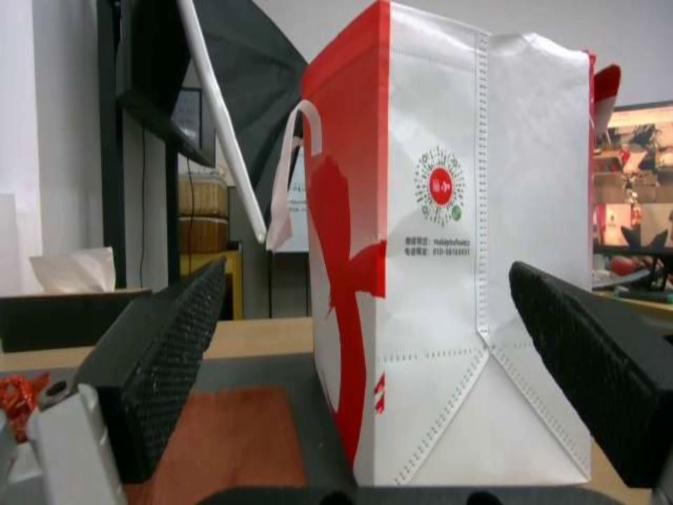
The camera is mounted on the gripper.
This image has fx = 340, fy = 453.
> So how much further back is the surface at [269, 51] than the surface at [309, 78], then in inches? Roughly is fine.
32 inches
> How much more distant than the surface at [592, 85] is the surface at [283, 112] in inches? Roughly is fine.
35 inches
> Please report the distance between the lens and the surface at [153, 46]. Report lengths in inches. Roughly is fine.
38 inches
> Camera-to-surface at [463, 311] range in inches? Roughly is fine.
11 inches
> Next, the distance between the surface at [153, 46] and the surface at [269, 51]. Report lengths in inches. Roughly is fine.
14 inches
